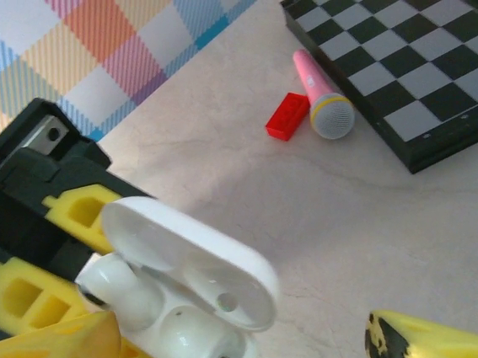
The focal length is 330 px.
Would the lid need a longer hook than the pink toy microphone to pull it in to the camera?
no

Rotate this image 180 degrees: would the lid then appear higher than the pink toy microphone?
yes

To blur out the lid for privacy, which half of the image can stay sharp, left or right?
right

Under the convention that brightness falls off with distance from the lens in a depth image, which object shows up more dimly, the pink toy microphone or the lid?
the pink toy microphone

From which side of the photo should a sideways-moving cover start so that the lid stays visible longer than the pink toy microphone, left or right?
right

Because of the pink toy microphone, which side of the frame is the risky lane, left or right?
right

